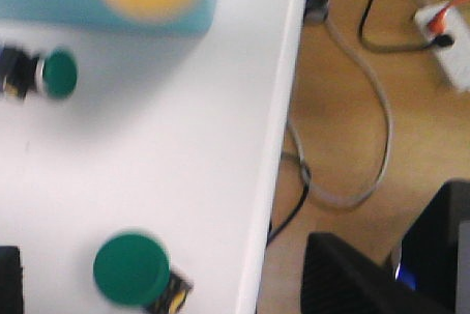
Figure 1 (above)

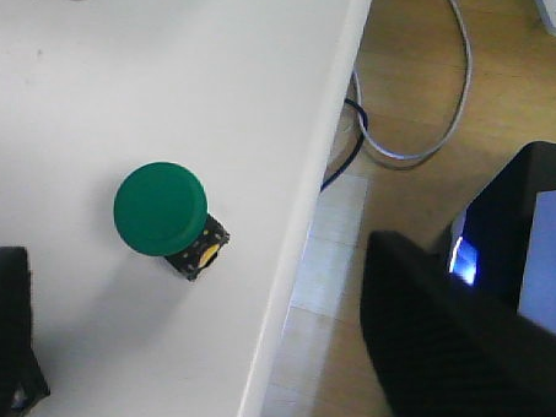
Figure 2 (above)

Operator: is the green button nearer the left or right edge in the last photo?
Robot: left
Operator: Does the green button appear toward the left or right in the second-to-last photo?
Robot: left
